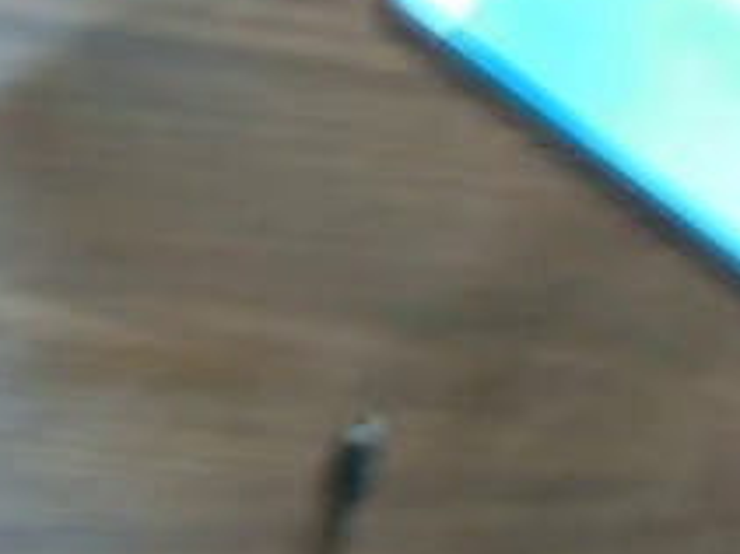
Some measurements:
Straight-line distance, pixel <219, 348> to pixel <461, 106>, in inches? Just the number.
5.7
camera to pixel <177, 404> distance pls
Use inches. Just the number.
15.2
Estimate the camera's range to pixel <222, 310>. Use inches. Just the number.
15.7
